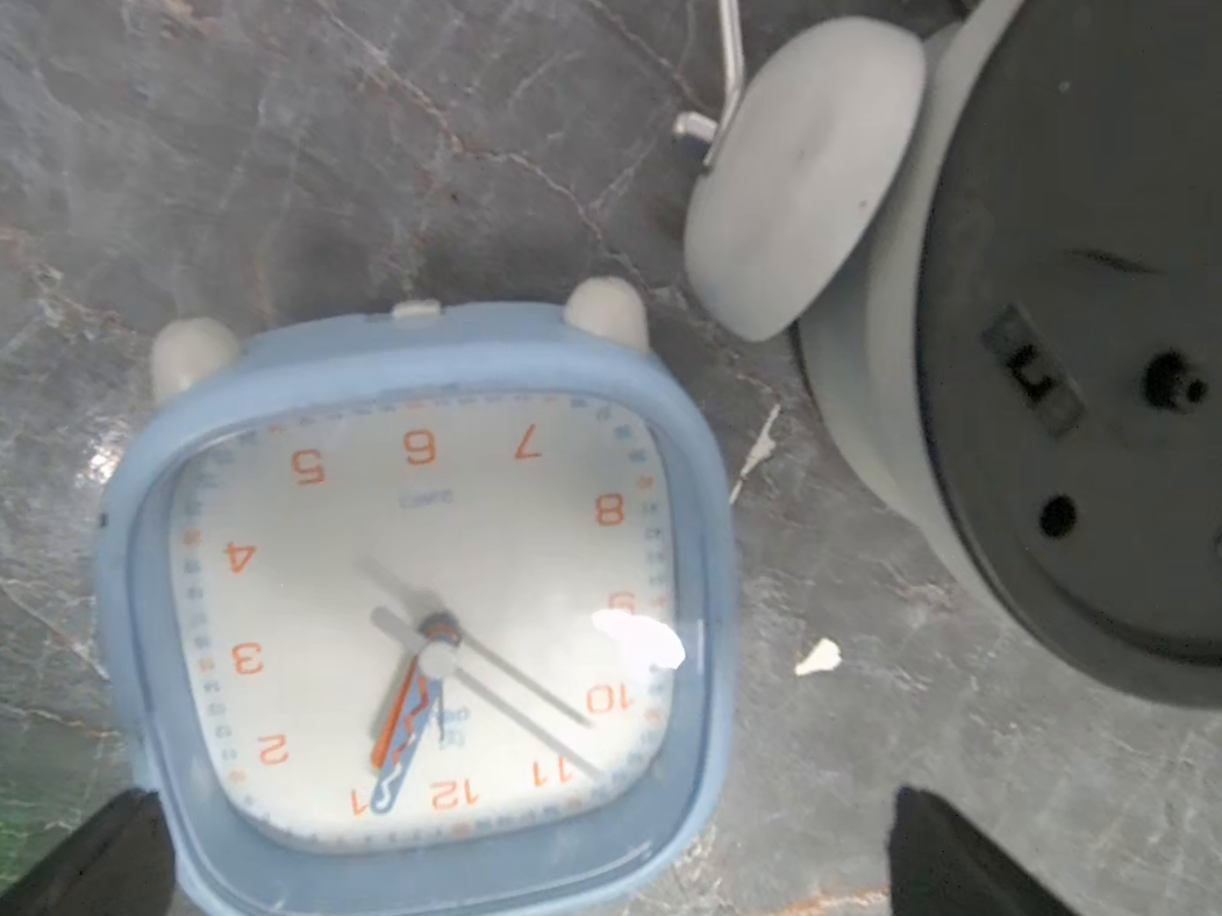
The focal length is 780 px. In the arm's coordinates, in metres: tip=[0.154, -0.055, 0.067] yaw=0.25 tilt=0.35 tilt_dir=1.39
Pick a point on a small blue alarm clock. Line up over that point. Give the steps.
Small blue alarm clock: at (416, 579)
Going straight down, the gripper lands at: (505, 700)
Gap right in the picture: about -0.013 m
Gap up in the picture: about 0.020 m
Picture right, in the arm's axes = (cos(yaw), sin(yaw)) = (cos(0.25), sin(0.25)) = (0.969, 0.247)
Picture up, in the arm's axes = (-sin(yaw), cos(yaw)) = (-0.247, 0.969)
Move = gap right * picture right + gap up * picture up = -0.013 * (0.969, 0.247) + 0.020 * (-0.247, 0.969) = (-0.018, 0.016) m
Goal = tip + move = (0.154, -0.055) + (-0.018, 0.016) = (0.136, -0.039) m
Length of the move = sqrt((-0.018)^2 + 0.016^2) = 0.024 m
Lined up before the move (within 0.02 m)? 0.024 >= 0.02, so no
